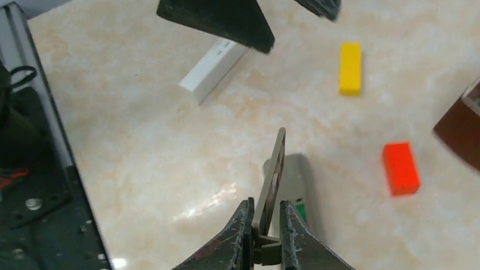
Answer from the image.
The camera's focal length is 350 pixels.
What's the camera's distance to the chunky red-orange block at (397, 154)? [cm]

36.2

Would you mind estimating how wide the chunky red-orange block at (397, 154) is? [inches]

1.2

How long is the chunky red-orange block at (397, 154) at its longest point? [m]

0.053

